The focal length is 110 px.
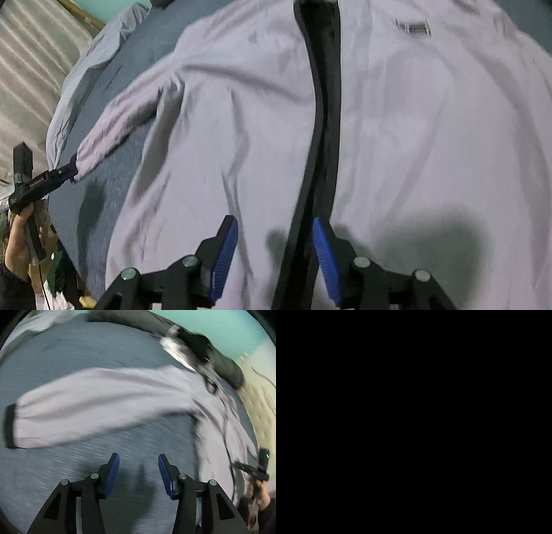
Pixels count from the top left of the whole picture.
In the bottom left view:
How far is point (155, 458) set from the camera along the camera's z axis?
185 mm

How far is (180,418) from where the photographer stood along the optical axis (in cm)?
23.9

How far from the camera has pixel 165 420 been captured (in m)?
0.226

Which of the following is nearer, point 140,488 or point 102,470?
point 102,470

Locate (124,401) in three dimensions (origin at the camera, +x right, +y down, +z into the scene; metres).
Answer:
(-0.026, -0.046, 0.193)

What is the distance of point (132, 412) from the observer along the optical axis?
19.6 centimetres

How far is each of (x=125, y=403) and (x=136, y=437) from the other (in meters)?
0.066

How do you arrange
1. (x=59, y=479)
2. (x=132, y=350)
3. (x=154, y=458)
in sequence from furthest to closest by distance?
(x=132, y=350) > (x=154, y=458) > (x=59, y=479)

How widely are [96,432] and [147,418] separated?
0.331 feet

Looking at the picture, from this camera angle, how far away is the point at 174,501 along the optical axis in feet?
0.507

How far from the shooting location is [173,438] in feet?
0.699

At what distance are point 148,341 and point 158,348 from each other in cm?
8.0

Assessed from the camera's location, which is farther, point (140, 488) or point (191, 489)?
point (140, 488)

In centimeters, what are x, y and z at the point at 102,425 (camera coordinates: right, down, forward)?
(-6.1, -0.2, 17.6)

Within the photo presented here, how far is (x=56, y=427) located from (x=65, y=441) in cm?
2.8

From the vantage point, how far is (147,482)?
0.530 feet

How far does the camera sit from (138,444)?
0.188 meters
